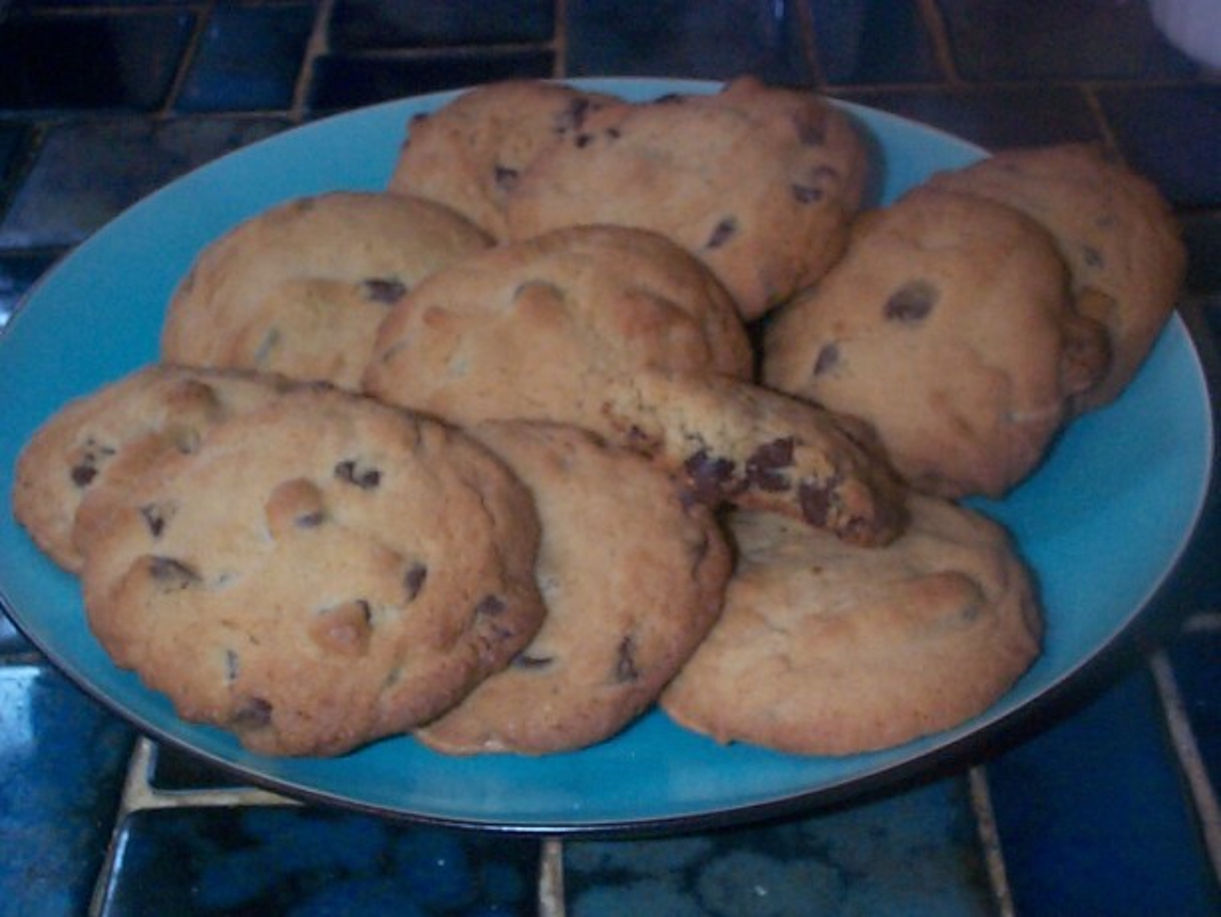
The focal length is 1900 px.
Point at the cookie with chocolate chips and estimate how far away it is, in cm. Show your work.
Location: (317, 573)
Opposite edges: (86, 597), (535, 550)
Size in pixels = sqrt((535 - 86)^2 + (597 - 550)^2) = 451 px
Physical size ≈ 8.7 cm
Distance = focal length * physical size / size in pixels = 1900 * 8.7 / 451 = 36.7 cm
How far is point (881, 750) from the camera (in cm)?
36.8
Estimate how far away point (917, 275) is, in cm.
42.0
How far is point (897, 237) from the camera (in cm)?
42.8
